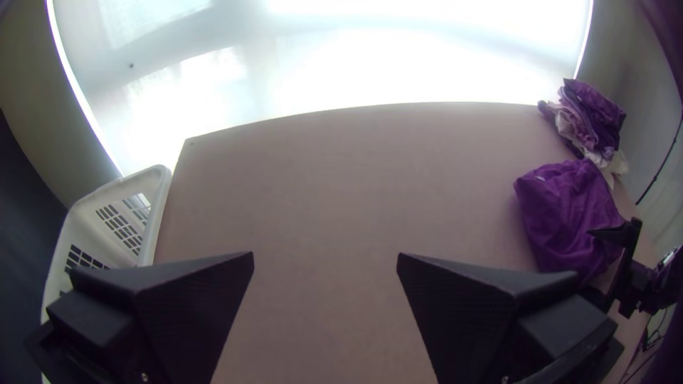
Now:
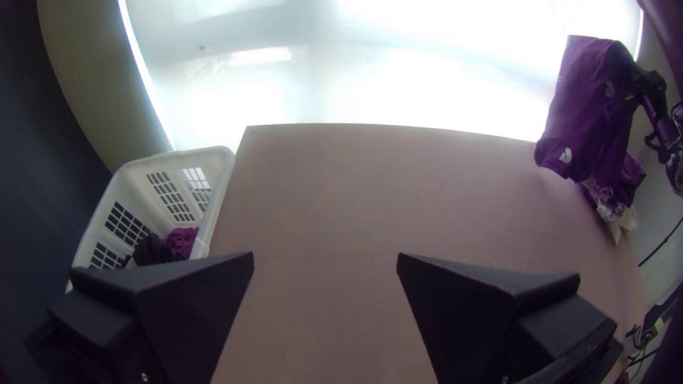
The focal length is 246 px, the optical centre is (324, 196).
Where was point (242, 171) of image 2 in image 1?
[181, 188]
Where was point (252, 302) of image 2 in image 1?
hidden
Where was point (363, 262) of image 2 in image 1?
[328, 270]
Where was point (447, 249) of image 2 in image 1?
[430, 236]
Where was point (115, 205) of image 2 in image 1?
[72, 248]
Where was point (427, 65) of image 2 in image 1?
[371, 42]
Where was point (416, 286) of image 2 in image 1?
on the gripper
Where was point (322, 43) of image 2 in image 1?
[255, 37]
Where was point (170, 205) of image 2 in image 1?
[125, 239]
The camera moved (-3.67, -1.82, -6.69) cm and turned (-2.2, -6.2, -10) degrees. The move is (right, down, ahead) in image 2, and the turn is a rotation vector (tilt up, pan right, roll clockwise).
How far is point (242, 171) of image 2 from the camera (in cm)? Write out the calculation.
In image 1: (181, 188)
Lens distortion: too large to triangulate
Depth ≈ 46.7 cm
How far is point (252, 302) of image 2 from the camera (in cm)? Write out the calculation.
In image 1: hidden, so can't triangulate
Depth ≈ 30.9 cm
